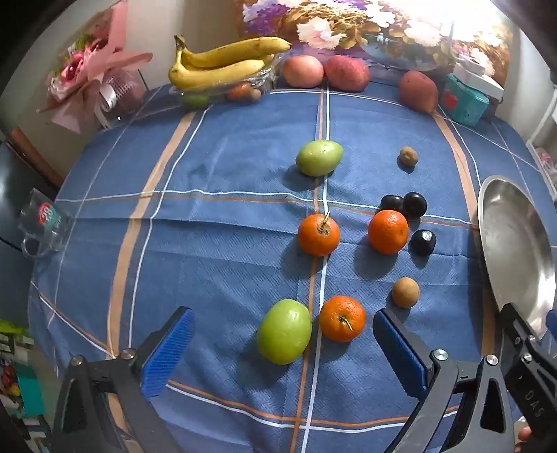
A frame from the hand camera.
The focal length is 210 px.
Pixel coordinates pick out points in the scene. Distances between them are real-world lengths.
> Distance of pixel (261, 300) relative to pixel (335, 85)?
13.9 in
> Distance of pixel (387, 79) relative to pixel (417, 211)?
12.6 in
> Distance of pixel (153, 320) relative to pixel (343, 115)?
13.9 in
